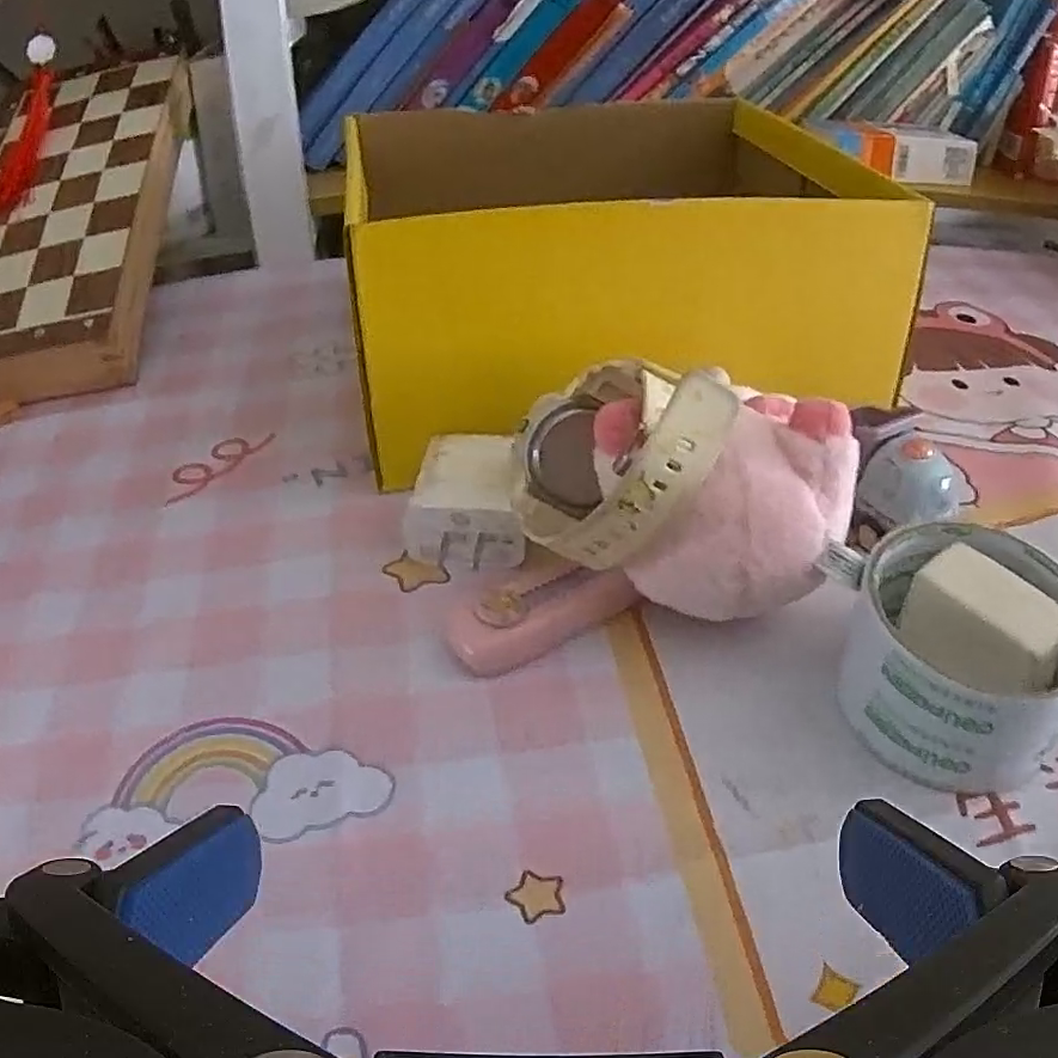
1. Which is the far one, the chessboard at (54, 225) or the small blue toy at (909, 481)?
That would be the chessboard.
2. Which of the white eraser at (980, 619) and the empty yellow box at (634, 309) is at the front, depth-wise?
The closer one is the white eraser.
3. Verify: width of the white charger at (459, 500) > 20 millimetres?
yep
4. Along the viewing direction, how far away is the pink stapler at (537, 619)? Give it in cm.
I'd estimate 29.2 centimetres.
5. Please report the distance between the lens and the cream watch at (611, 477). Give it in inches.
10.6 inches from the camera.
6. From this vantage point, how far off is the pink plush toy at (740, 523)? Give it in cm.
I'd say 26.1 centimetres.
